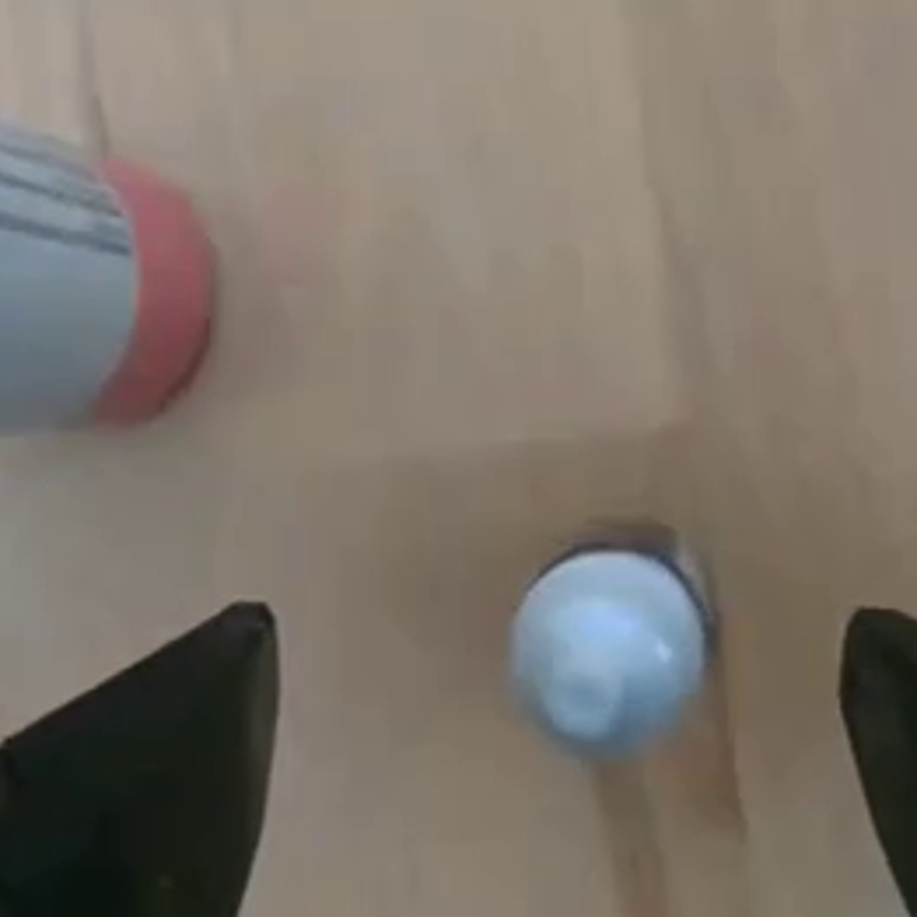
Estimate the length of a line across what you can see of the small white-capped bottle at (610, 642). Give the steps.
Physical span ≈ 1.9 cm
Opposite edges: (610, 547), (610, 757)
Apparent span = 757 - 547 = 210 px
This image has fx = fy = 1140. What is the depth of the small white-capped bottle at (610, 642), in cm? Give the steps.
Distance = focal length * physical span / apparent span = 1140 * 1.9 / 210 = 10.3 cm
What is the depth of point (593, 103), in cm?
13.4
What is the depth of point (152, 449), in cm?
14.9
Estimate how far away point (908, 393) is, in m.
0.129
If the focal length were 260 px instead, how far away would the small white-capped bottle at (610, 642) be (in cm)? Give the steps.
Distance = focal length * physical span / apparent span = 260 * 1.9 / 210 = 2.4 cm
